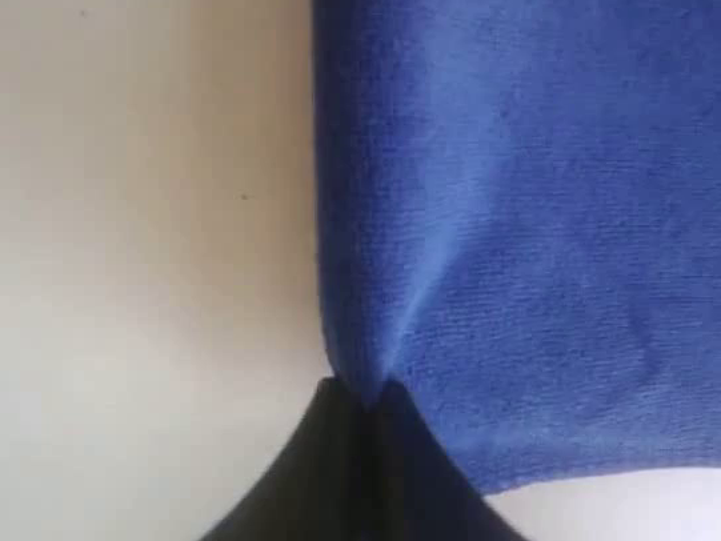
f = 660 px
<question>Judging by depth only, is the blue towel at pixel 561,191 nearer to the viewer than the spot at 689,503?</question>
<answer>Yes</answer>
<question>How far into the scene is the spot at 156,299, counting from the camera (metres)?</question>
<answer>0.156</answer>
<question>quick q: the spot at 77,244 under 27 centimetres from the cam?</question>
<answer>Yes</answer>
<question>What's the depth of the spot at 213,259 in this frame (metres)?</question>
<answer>0.155</answer>
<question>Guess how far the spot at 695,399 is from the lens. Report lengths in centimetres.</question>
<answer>16.5</answer>
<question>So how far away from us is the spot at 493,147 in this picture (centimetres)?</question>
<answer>14.4</answer>
